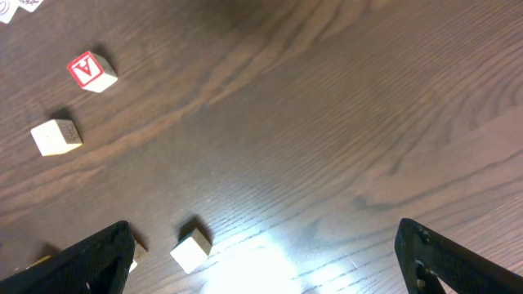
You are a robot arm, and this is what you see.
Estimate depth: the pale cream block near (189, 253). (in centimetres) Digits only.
28.7
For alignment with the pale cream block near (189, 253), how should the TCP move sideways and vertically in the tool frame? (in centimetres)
left by 7.6; down by 15.5
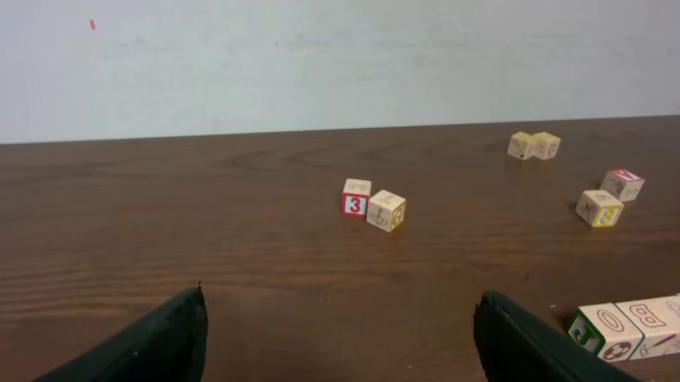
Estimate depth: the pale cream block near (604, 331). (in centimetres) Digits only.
26.0
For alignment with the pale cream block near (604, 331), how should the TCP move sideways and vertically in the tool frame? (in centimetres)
right by 18.6; down by 14.0
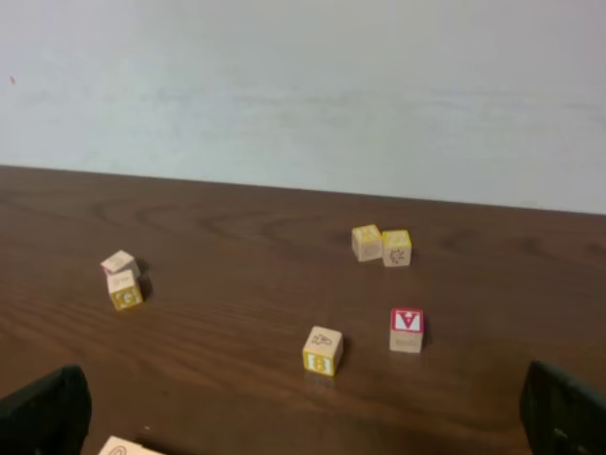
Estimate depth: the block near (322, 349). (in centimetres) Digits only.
40.1
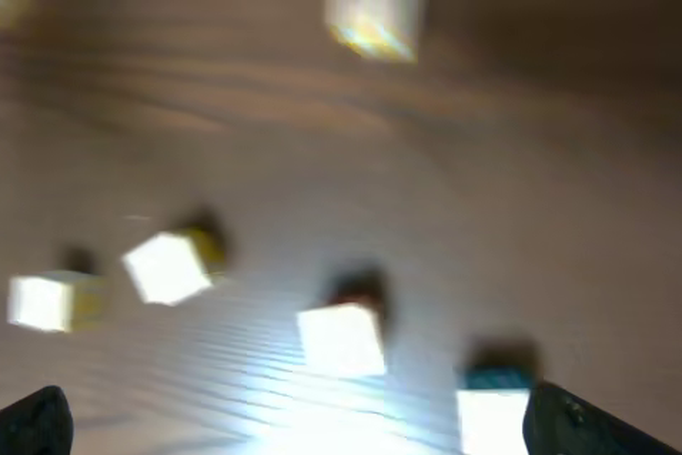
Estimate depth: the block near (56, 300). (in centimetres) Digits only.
27.5
